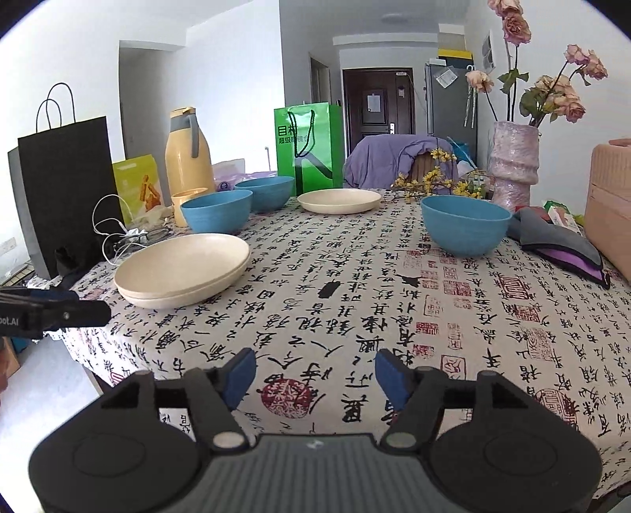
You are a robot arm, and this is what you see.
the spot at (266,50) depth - 2.27 m
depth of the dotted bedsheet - Not found
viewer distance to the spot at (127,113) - 3.08 m
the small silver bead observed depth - Not in this picture
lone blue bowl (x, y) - (465,224)
